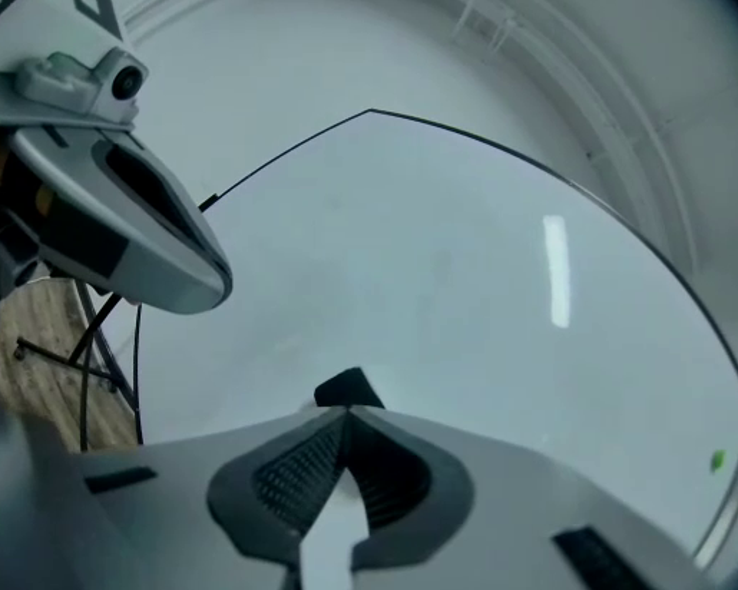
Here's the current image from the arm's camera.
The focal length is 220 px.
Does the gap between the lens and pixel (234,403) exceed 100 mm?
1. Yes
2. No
1. Yes
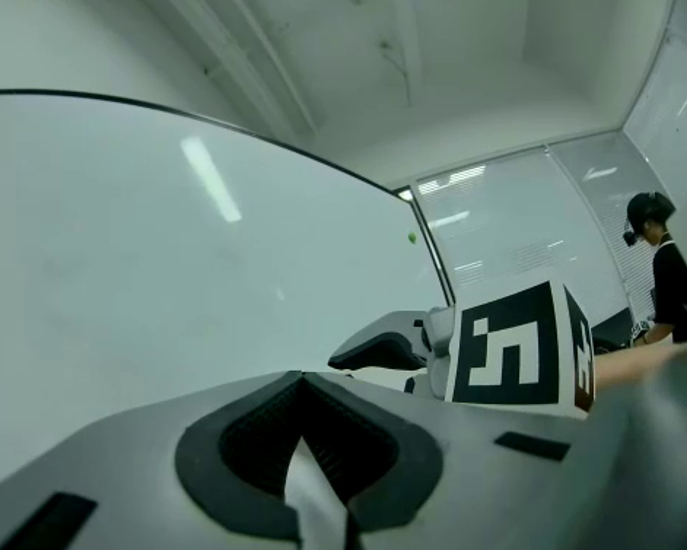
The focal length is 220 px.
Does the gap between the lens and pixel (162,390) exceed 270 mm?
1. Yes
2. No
2. No
